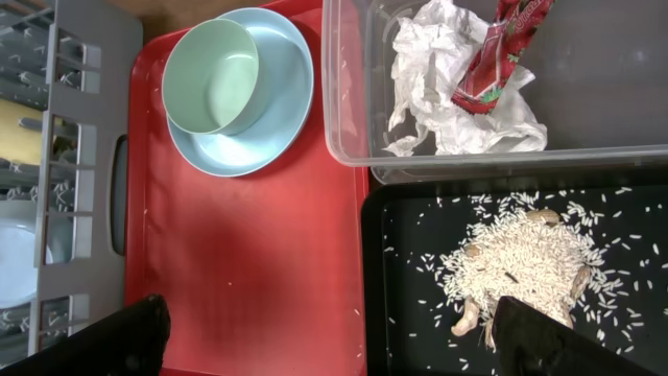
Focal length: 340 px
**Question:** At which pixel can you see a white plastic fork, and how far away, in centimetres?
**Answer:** I can't spot any white plastic fork.

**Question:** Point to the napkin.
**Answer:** column 438, row 63

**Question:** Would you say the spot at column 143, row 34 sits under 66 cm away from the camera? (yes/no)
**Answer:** yes

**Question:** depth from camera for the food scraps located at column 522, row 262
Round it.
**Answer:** Estimated at 27 cm.

